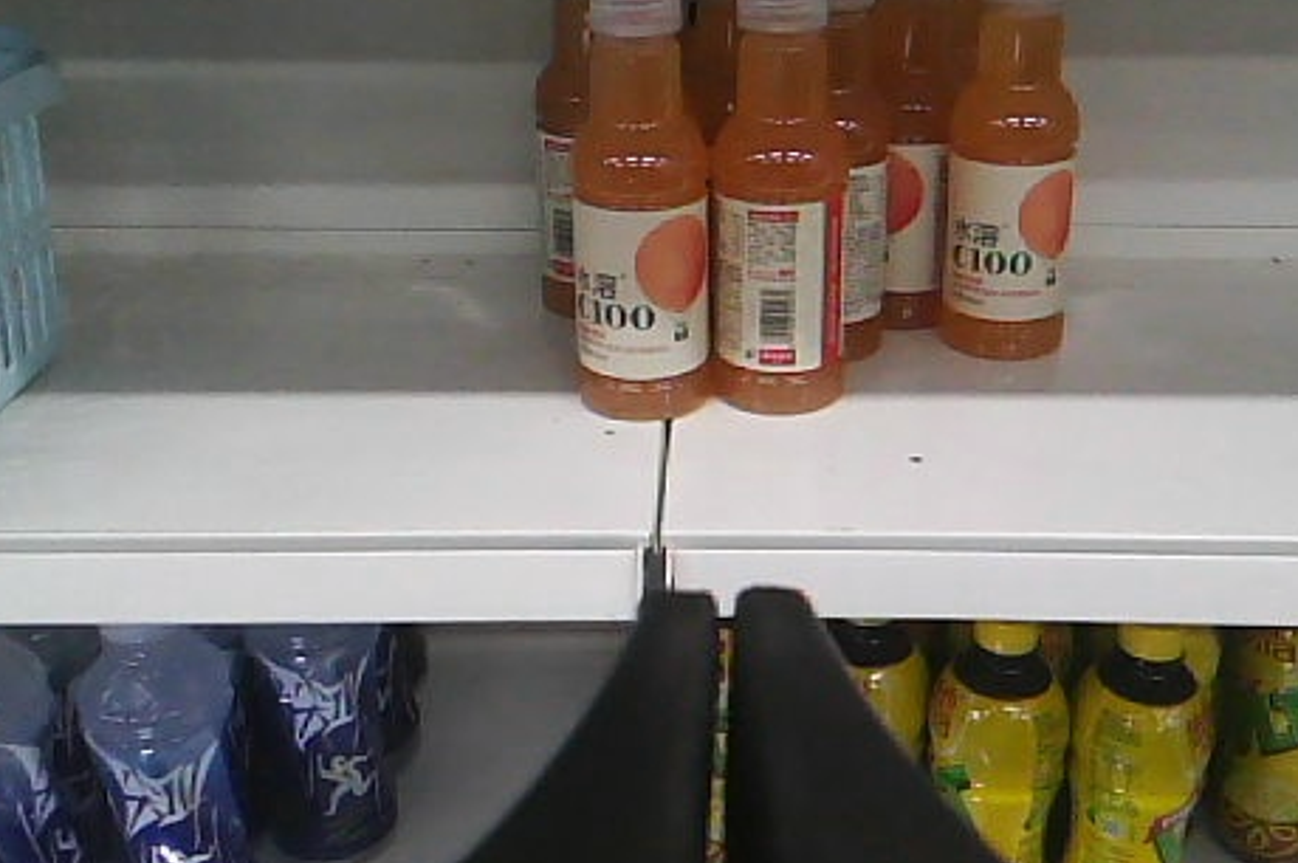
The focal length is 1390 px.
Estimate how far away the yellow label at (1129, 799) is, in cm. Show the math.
Physical span ≈ 5.5 cm
Edge pixels: (1073, 793), (1190, 807)
Apparent span = √((1190 - 1073)² + (807 - 793)²) = 118 px
Distance = focal length × physical span / apparent span = 1390 × 5.5 / 118 = 64.8 cm
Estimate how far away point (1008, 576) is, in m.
0.557
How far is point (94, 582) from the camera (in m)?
0.557
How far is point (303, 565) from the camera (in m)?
0.558
